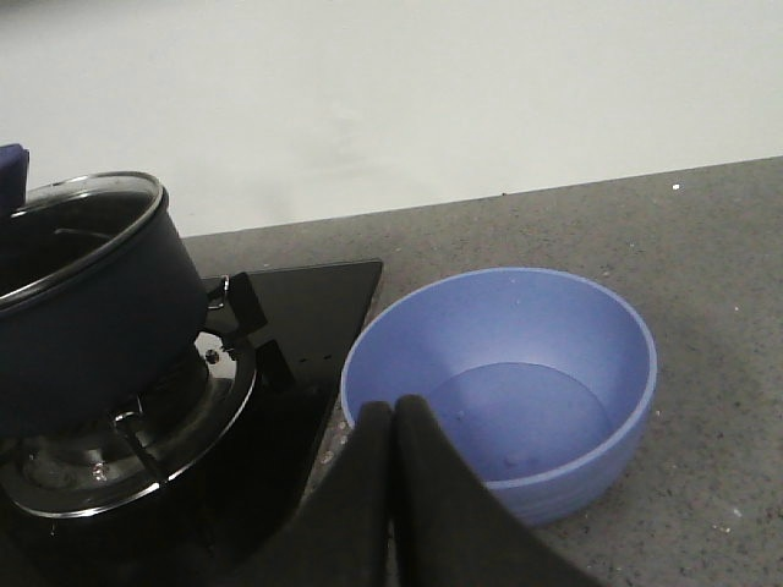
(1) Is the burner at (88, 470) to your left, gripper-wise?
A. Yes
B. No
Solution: A.
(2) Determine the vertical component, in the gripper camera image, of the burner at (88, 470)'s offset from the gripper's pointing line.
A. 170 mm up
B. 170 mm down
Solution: B.
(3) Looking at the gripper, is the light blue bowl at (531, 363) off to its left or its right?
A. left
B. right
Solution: B.
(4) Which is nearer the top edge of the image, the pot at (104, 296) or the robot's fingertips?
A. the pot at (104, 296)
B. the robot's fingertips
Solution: A.
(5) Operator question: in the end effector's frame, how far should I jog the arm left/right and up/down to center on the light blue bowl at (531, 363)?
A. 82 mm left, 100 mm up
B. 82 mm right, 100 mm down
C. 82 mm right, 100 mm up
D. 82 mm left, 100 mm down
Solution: B.
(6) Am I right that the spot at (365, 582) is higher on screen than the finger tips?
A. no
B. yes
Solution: A.
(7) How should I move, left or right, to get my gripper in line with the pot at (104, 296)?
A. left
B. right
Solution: A.
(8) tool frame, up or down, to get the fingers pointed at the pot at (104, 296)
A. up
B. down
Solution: B.
